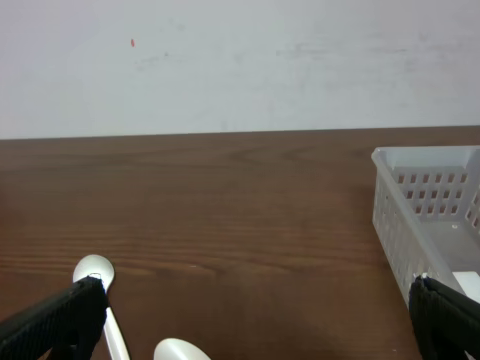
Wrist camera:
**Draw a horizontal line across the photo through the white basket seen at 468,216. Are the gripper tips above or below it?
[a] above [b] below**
[b]

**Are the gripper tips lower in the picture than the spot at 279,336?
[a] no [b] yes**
[a]

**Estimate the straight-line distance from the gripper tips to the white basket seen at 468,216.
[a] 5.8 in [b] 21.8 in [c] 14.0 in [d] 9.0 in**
[c]

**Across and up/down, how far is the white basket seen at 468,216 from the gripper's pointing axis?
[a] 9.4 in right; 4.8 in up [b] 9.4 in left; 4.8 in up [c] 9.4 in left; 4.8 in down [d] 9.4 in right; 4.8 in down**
[d]

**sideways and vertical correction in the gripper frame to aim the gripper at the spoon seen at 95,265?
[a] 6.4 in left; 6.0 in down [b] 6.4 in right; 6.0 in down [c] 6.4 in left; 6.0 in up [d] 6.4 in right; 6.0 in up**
[a]

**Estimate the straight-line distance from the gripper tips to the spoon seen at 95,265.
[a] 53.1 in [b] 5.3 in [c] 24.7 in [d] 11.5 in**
[d]

